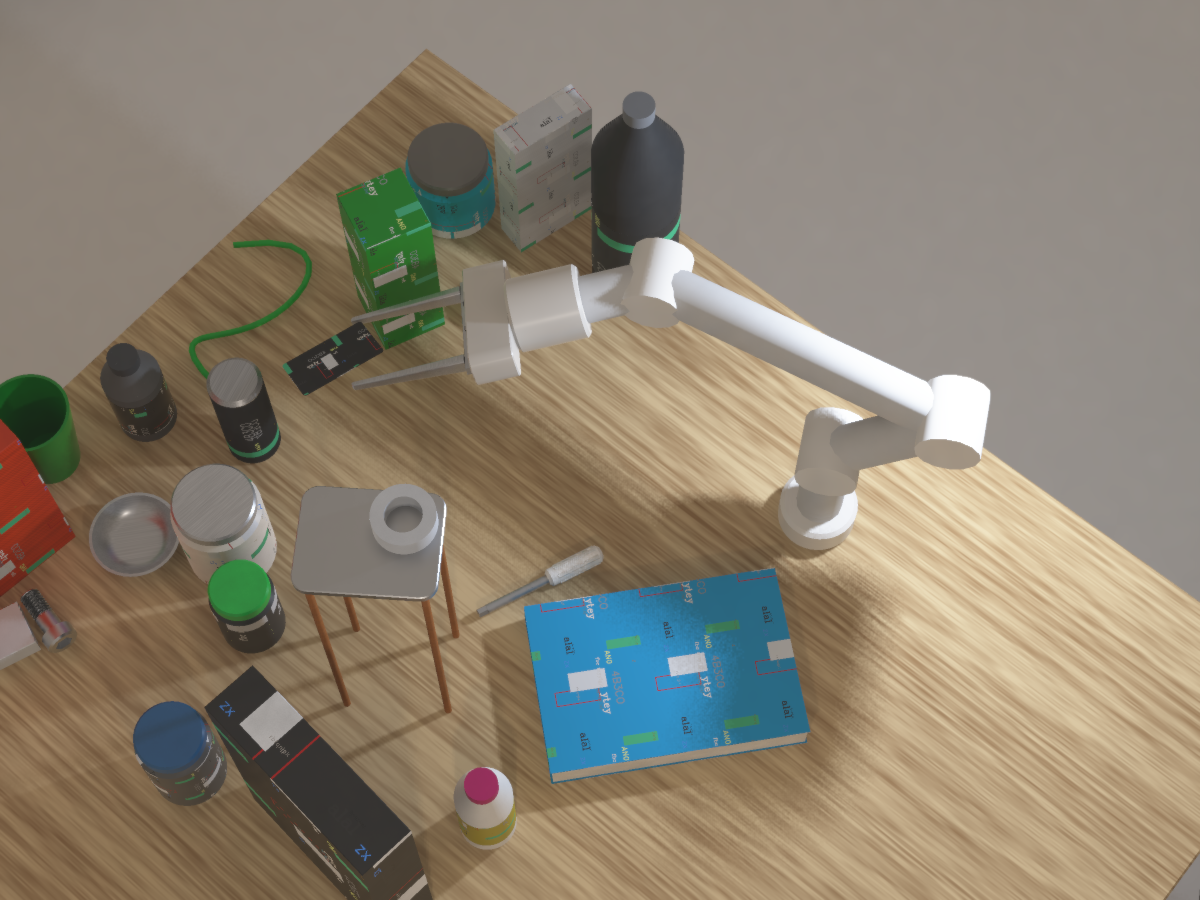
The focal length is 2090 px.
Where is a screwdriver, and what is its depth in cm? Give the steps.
Location: (550, 577)
Edges: (477, 613), (601, 552)
Apparent size = sqrt((601 - 477)^2 + (613 - 552)^2) = 138 px
True size ≈ 13.3 cm
Distance from the camera = focal length * true size / apparent size = 2090 * 13.3 / 138 = 201.4 cm
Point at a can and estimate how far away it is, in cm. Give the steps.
Location: (244, 410)
Edges: (218, 419), (270, 402)
Apparent size = sqrt((270 - 218)^2 + (419 - 402)^2) = 55 px
True size ≈ 5.2 cm
Distance from the camera = focal length * true size / apparent size = 2090 * 5.2 / 55 = 197.6 cm
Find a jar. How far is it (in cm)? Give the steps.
Location: (221, 520)
Edges: (200, 466), (234, 559)
Apparent size = sqrt((234 - 200)^2 + (559 - 466)^2) = 99 px
True size ≈ 9.2 cm
Distance from the camera = focal length * true size / apparent size = 2090 * 9.2 / 99 = 194.2 cm
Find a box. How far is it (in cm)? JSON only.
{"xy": [316, 795], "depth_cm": 165.6}
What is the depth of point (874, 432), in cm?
185.6
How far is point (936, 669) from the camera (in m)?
1.989
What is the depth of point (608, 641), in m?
1.965
